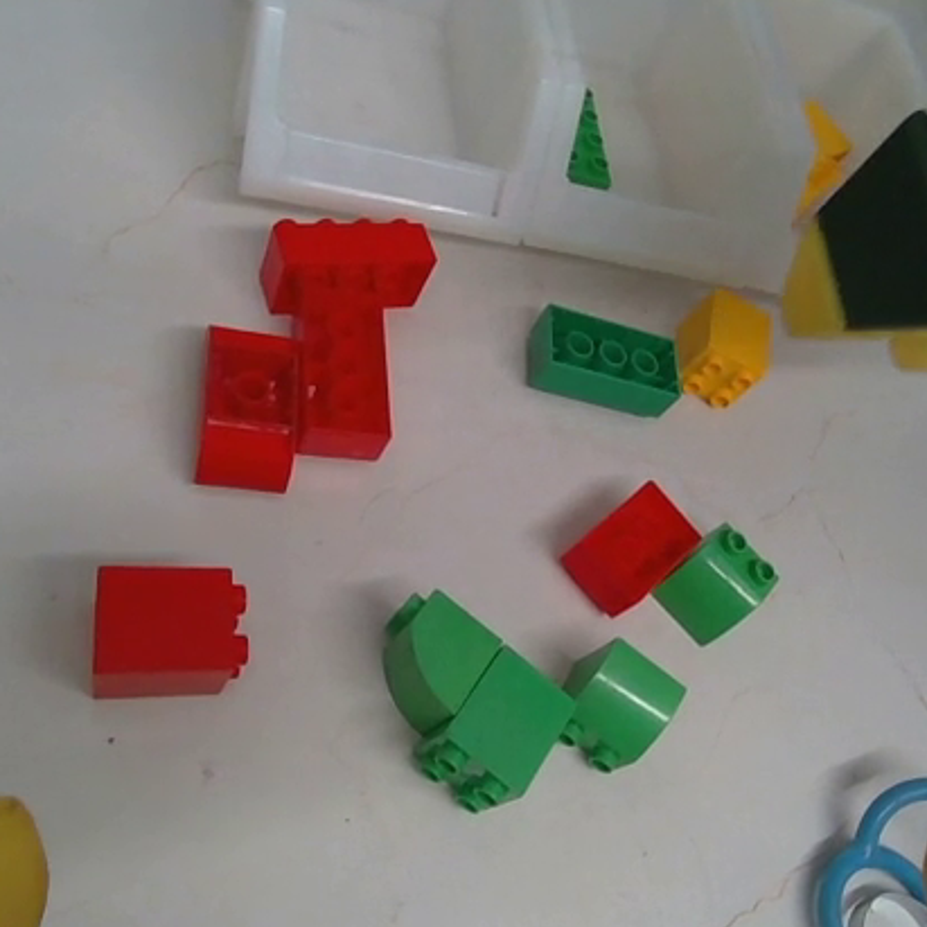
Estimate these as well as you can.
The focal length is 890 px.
If the green block at (589,359) tows the red lego at (168,641) behind it, which way is the pair heading in the image, right or left?
Right

To set a cup at the far right of the pair in the image, next to which object should it go, the red lego at (168,641) or the green brick at (725,580)?
The green brick

Suppose the gripper picks items starting from the bottom of the frame and working up. Which of the green block at (589,359) or the green brick at (725,580) does it pick second?
The green block

